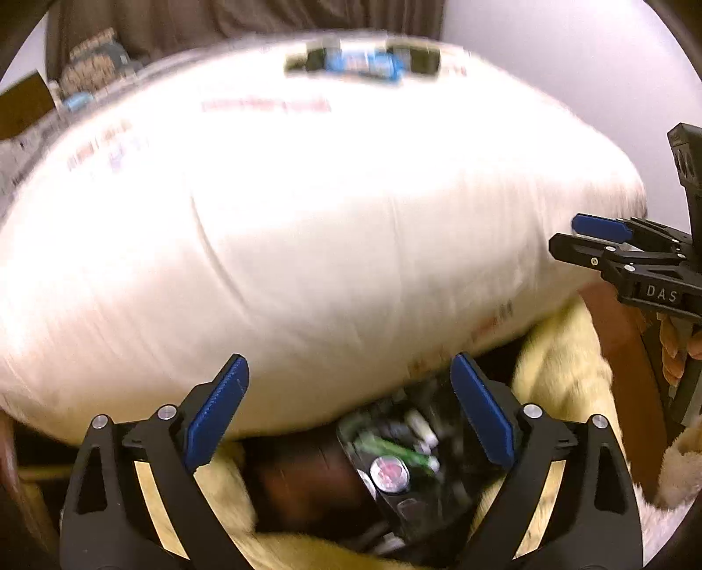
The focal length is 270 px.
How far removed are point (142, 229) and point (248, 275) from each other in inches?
2.85

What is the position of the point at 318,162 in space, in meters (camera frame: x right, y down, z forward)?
(-0.019, -0.068, 0.142)

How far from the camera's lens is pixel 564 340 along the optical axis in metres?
0.39

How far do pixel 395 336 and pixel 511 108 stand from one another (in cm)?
33.2

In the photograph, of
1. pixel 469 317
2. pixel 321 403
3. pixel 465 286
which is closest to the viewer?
pixel 465 286

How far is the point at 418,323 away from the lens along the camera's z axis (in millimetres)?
168

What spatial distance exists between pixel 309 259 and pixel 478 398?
95 millimetres

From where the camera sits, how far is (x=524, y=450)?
5.1cm

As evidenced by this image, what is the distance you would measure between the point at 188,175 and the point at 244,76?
282mm

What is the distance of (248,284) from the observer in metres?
0.12

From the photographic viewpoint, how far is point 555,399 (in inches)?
12.04

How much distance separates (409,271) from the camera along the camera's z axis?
5.64 inches

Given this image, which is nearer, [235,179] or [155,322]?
[155,322]

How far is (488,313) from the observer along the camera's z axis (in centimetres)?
20.9

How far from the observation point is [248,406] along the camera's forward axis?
0.18 meters

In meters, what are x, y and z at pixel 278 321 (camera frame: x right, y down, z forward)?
(-0.036, 0.019, 0.129)

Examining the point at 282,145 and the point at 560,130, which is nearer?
the point at 282,145

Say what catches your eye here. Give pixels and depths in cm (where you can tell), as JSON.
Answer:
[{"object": "green tube", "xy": [395, 452]}, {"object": "big cream pillow", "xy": [307, 211], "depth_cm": 12.8}, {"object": "fluffy yellow blanket", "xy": [557, 364], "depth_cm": 35.9}, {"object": "pink-labelled can", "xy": [389, 475]}, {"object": "black trash bin", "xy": [443, 504]}]
